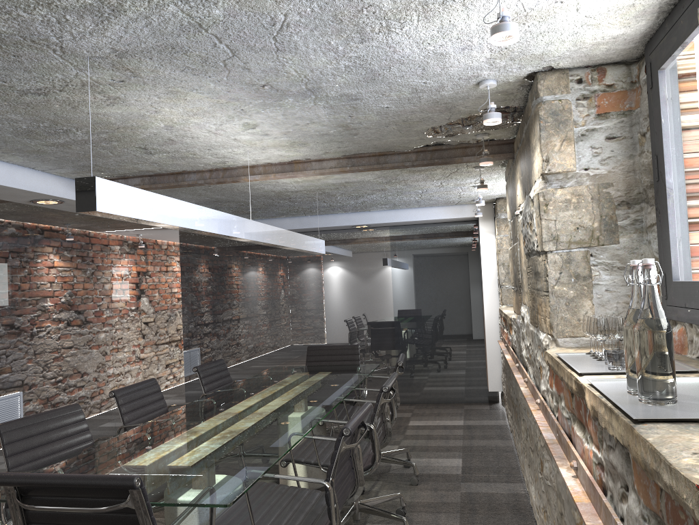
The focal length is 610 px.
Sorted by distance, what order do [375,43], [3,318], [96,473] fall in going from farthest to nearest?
1. [3,318]
2. [96,473]
3. [375,43]

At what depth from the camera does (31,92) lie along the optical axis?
2.33 meters

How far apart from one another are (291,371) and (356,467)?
212 cm

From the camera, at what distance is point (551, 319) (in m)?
2.34

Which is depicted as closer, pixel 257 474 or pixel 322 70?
pixel 257 474

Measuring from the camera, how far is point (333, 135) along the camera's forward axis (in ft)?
10.5

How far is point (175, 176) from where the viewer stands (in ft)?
13.1

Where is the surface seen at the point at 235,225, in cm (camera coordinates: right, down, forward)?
(-58, -19, 311)

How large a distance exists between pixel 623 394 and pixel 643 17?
125 cm

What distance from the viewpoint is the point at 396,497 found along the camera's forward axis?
3471 millimetres

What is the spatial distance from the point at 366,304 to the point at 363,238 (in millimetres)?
763

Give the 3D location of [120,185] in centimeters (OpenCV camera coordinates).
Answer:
(-79, -26, 209)

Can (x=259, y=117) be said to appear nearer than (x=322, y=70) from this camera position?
No

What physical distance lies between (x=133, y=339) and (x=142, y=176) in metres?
2.80

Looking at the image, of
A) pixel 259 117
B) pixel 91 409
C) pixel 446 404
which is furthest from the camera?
pixel 446 404

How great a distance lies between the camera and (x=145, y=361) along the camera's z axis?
650cm

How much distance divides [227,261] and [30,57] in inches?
211

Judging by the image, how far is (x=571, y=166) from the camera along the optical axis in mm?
2313

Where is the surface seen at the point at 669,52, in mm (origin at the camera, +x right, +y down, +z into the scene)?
(1008, -660, 1905)

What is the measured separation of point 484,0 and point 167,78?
119 cm

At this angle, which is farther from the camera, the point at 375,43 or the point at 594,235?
the point at 594,235

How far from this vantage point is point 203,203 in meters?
5.39

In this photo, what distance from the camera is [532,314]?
2.96 meters
